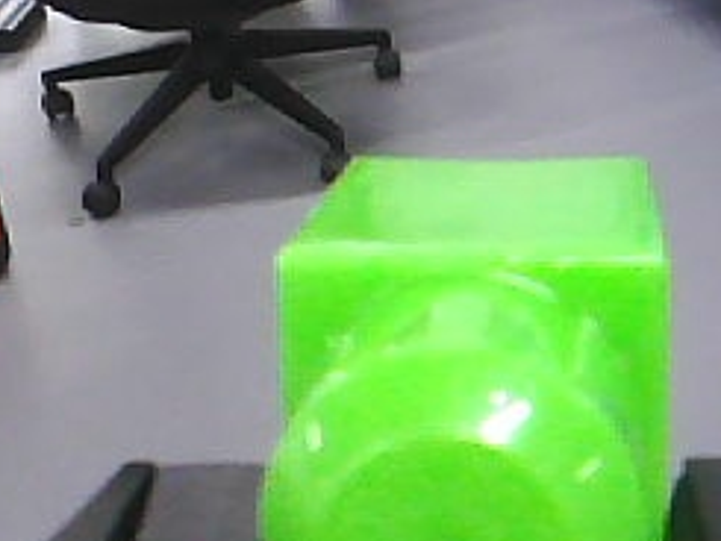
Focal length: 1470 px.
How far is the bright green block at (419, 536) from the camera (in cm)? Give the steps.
Actual size ~ 2.6 cm
Endpoints: (266, 536), (660, 536)
Apparent size = 660 - 266 = 394 px
Depth = focal length * actual size / apparent size = 1470 * 2.6 / 394 = 9.7 cm
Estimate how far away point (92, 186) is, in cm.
227.3
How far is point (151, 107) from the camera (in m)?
2.346
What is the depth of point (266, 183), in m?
2.350
